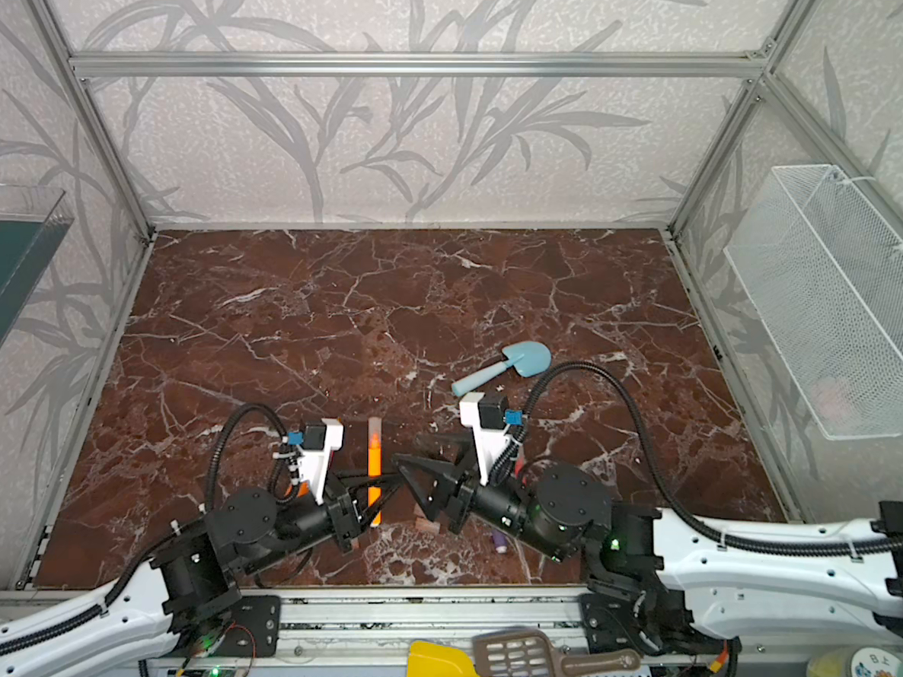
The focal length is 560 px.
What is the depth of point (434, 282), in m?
1.145
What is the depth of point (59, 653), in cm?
50.7
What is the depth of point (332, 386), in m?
0.993
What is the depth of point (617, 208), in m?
1.258
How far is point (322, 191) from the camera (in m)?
1.212
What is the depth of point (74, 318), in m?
1.026
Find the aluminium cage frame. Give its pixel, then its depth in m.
(260, 601), 0.767 m
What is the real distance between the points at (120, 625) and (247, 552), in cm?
12.9
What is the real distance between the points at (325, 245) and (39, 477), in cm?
65.8
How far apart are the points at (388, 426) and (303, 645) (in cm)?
33.0
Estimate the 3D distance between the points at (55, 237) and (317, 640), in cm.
64.2
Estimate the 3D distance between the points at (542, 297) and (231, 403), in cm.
62.4
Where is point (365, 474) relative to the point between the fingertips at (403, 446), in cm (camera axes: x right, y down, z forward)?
-4.6, 4.5, 3.4
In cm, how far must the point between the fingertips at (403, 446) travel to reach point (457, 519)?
10.9
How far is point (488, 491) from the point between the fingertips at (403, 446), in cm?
11.4
